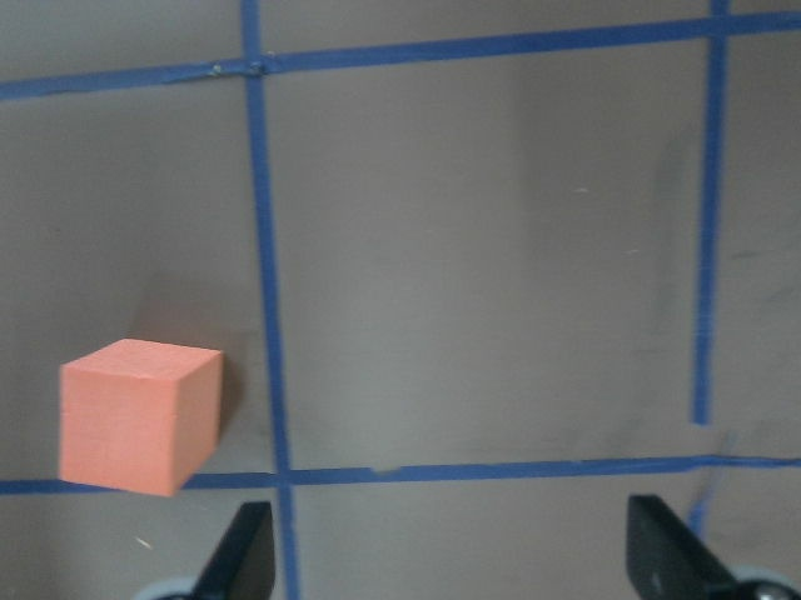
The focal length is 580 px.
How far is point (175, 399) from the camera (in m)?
0.287
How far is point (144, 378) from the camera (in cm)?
28.2
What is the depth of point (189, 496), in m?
0.360
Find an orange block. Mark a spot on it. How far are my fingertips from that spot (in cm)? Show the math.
Where the fingertips would meet: pixel (446, 510), depth ≈ 16.0 cm
Orange block: pixel (140, 400), depth ≈ 28.4 cm
Forward = object depth - fingertip depth = 28.4 - 16.0 = 12.4 cm
Right of the fingertips ≈ -14.0 cm
Down from the fingertips ≈ -0.9 cm
Straight-line distance = √(forward² + right² + down²) = √(12.4² + (-14.0)² + (-0.9)²) = 18.7 cm
